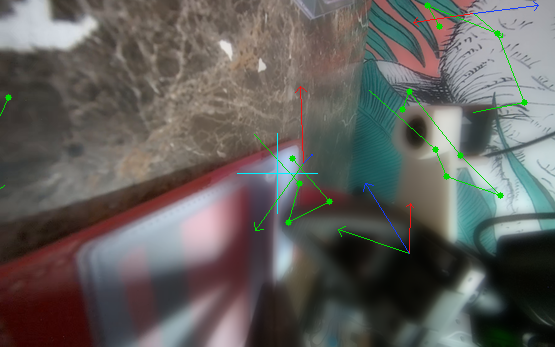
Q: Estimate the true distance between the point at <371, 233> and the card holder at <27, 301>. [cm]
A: 15.9cm.
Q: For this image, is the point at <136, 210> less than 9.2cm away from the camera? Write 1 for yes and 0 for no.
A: 1
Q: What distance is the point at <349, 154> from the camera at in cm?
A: 50.5cm.
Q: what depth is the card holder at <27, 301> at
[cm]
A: 4.0cm.
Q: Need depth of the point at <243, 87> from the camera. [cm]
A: 9.9cm.
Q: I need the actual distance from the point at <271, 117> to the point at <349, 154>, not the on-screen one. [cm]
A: 41.5cm.
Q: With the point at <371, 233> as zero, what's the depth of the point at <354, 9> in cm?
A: 15.8cm.
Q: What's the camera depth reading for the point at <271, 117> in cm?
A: 12.8cm.
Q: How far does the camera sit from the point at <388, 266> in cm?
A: 14.5cm.
